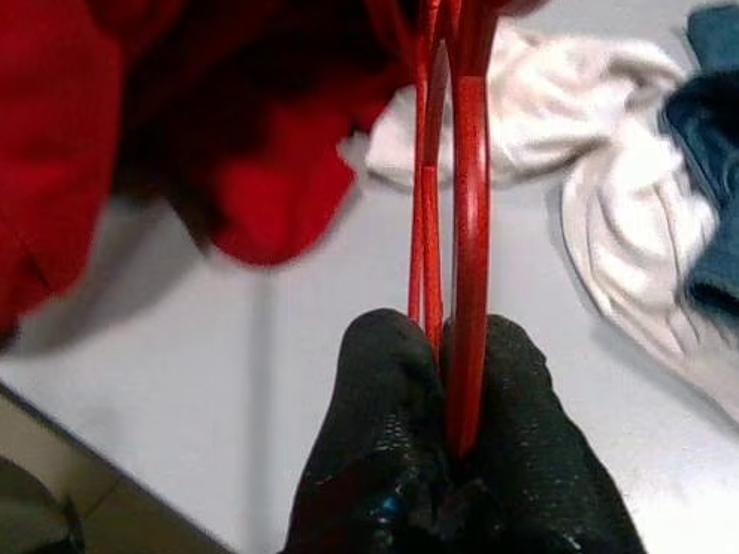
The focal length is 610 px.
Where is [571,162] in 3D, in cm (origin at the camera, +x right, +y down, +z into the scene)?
(10.2, -5.8, 30.9)

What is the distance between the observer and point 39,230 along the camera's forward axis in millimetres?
180

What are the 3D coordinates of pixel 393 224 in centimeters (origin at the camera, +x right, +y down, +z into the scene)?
(1.0, -2.3, 27.2)

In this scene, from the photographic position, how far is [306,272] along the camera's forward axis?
0.249 metres

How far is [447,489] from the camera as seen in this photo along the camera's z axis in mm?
62

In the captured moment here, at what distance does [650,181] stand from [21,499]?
479 millimetres

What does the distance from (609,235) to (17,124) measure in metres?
0.223

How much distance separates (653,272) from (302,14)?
0.612 ft

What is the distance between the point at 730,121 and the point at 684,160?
0.031m

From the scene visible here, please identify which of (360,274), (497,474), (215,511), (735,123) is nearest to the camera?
(497,474)

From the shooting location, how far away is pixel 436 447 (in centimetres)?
6.4

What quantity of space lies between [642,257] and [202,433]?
0.188 meters

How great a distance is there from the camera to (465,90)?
0.064m

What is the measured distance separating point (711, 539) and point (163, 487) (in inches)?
7.19

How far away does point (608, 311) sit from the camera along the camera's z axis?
0.821ft

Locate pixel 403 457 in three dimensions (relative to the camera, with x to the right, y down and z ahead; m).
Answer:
(0.003, 0.018, 0.060)

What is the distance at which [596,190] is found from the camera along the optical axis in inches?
11.07

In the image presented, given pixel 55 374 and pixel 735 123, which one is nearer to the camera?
pixel 55 374

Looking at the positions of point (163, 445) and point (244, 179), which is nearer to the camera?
point (163, 445)

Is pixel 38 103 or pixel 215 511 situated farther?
pixel 215 511

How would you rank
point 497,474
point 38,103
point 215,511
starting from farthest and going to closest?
point 215,511, point 38,103, point 497,474

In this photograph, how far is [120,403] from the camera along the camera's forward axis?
0.670ft

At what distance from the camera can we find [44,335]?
21.5 centimetres
